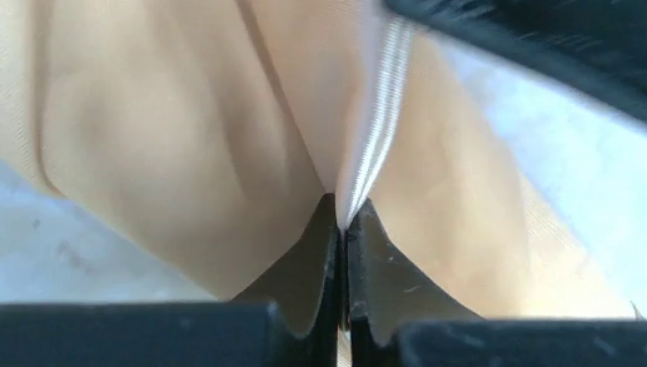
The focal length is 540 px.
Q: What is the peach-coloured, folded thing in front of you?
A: It is a piece of fabric, possibly a garment or other cloth item.
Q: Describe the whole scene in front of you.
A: Your dark gripper fingers are closed on the edge of a piece of peach-coloured fabric, pinching it near a white stitched band. The fabric hangs in loose folds and fills much of the view. Behind it is a pale, blurry, whitish-blue surface.
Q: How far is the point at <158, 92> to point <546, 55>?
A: Approx. 3.6 inches.
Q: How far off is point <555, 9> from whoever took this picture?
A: Approx. 2.8 inches.
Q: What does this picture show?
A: It shows dark gripper fingers pinching a peach-coloured cloth with a white stitched edge, over a pale, blurry background.
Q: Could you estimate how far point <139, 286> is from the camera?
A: Approx. 5.5 inches.
